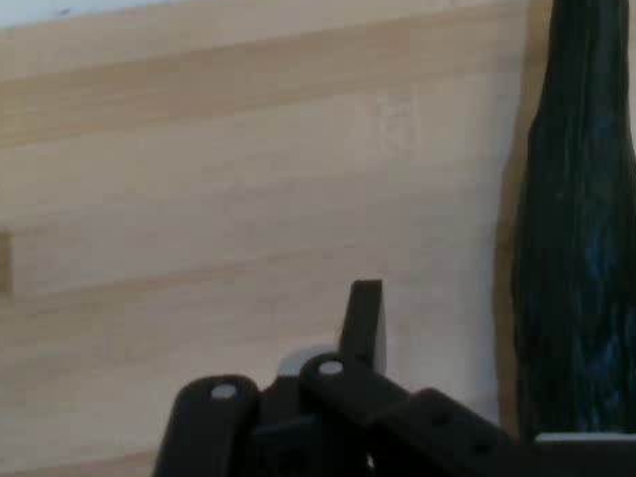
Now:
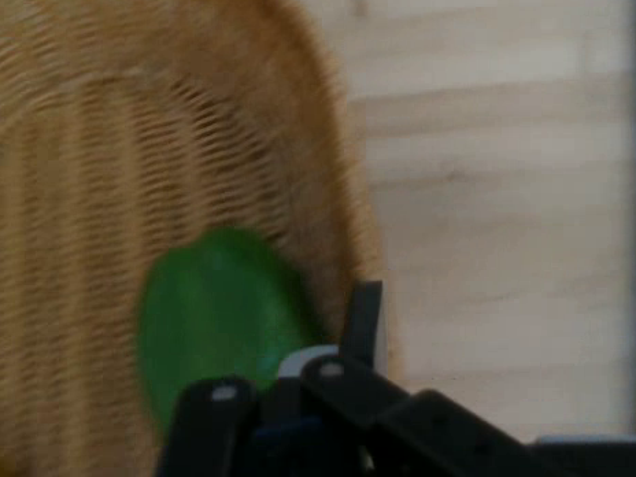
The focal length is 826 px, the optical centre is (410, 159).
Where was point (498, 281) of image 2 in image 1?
out of view
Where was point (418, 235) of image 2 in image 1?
out of view
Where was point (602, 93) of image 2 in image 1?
hidden
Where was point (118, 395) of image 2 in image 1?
out of view
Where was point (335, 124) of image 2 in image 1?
out of view
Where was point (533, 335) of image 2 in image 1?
out of view
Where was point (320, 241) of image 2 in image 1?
out of view
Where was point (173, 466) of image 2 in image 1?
on the gripper
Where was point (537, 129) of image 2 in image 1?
out of view
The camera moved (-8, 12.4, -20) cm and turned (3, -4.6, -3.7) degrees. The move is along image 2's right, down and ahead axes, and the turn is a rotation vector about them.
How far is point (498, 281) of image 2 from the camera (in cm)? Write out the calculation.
Match in image 1: out of view, so can't triangulate
Depth by eye: about 38.4 cm
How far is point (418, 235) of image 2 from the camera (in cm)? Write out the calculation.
Match in image 1: out of view, so can't triangulate
Depth by eye: about 39.8 cm
